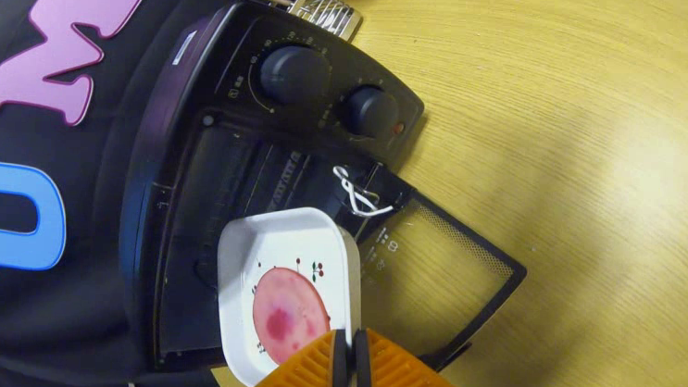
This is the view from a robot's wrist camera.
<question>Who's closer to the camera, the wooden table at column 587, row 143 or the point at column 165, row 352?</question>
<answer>The wooden table at column 587, row 143.</answer>
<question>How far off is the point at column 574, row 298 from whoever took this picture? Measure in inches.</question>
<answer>6.1 inches.</answer>
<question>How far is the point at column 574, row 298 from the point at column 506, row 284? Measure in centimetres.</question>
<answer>5.6 centimetres.</answer>
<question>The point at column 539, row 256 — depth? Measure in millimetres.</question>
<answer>183 millimetres.</answer>
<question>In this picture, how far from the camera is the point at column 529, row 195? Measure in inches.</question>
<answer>7.7 inches.</answer>
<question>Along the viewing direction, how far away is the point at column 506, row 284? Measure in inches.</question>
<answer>7.5 inches.</answer>
